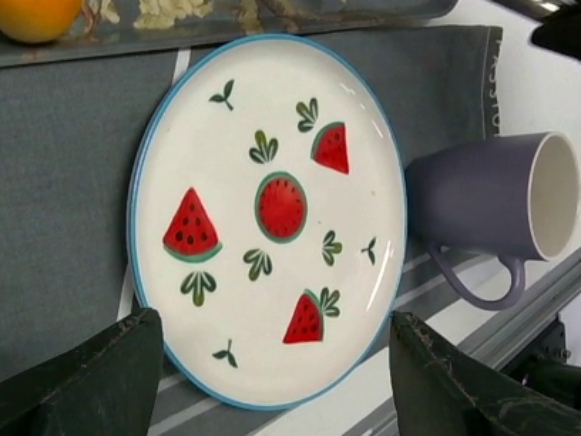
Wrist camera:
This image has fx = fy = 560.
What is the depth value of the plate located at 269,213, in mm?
318mm.
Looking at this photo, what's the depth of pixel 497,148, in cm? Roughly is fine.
36cm.
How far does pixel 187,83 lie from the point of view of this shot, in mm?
266mm.
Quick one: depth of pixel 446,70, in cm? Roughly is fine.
43cm.
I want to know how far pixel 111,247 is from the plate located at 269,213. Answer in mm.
95mm.
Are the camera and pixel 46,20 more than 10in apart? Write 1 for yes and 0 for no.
0
